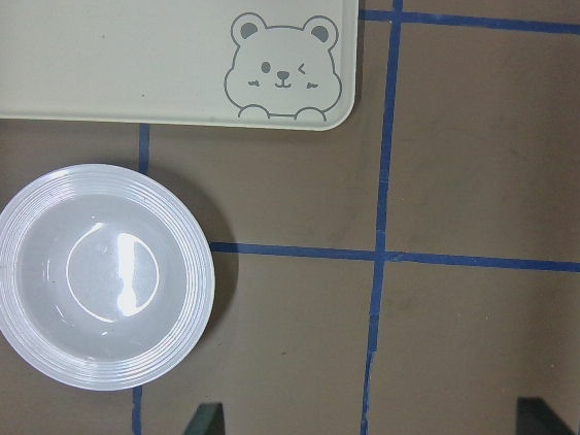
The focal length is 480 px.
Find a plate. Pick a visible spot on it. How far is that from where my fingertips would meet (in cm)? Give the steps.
Where the fingertips would meet: at (367, 410), depth ≈ 16.0 cm
Plate: at (108, 276), depth ≈ 48.9 cm
Forward = object depth − fingertip depth = 48.9 − 16.0 = 32.9 cm
Right of the fingertips ≈ -23.9 cm
Down from the fingertips ≈ -1.8 cm
Total distance = √(forward² + right² + down²) = √(32.9² + (-23.9)² + (-1.8)²) = 40.7 cm
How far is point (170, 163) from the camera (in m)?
0.48
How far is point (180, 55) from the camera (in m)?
0.47
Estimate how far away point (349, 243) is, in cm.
49.5
